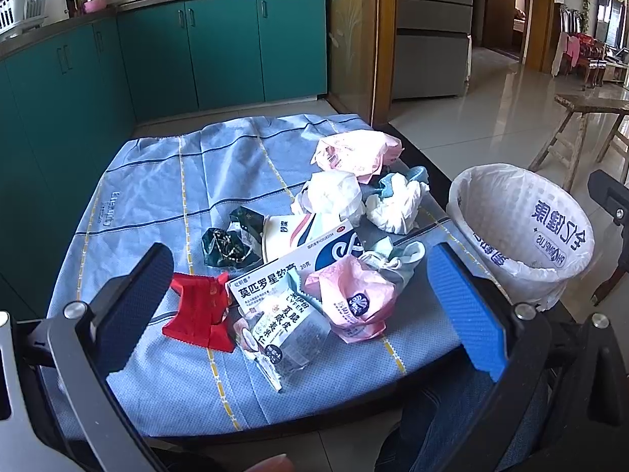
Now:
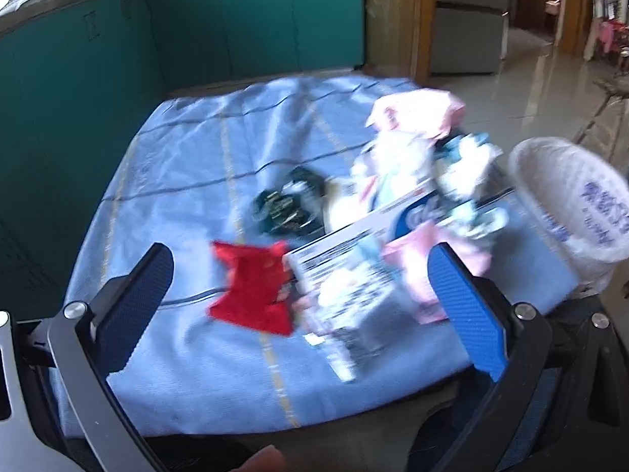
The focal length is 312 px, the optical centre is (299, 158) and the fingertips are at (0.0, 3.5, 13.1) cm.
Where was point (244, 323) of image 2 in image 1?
[193, 341]
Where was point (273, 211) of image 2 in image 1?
[219, 246]
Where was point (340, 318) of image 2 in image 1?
[268, 337]
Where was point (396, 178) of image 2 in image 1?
[327, 215]
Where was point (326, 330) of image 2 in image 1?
[258, 347]
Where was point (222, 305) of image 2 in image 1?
[175, 326]
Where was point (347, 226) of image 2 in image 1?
[276, 260]
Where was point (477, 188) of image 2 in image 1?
[405, 221]
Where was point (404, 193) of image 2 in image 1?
[327, 230]
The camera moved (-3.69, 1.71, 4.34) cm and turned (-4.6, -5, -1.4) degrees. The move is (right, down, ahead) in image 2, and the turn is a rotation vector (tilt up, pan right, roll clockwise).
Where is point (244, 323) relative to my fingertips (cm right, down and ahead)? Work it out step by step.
In image 1: (193, 341)
Lens distortion: too large to triangulate
Depth by eye: about 21.4 cm
Right of the camera: about -4.3 cm
Down from the camera: about 12.7 cm
From the fingertips = (right, down, depth) - fingertips = (-4.3, 12.7, 21.4) - (0.0, 3.5, 13.1) = (-4.3, 9.2, 8.3) cm
Between the fingers? no
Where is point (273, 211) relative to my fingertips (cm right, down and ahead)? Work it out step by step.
In image 1: (219, 246)
Lens distortion: too large to triangulate
Depth by eye: about 28.7 cm
Right of the camera = (x - centre x) * depth / focal length = (273 - 299) * 28.7 / 312 = -2.4 cm
Down from the camera = (y - centre y) * depth / focal length = (211 - 158) * 28.7 / 312 = 4.9 cm
From the fingertips = (right, down, depth) - fingertips = (-2.4, 4.9, 28.7) - (0.0, 3.5, 13.1) = (-2.4, 1.4, 15.6) cm
Between the fingers? no
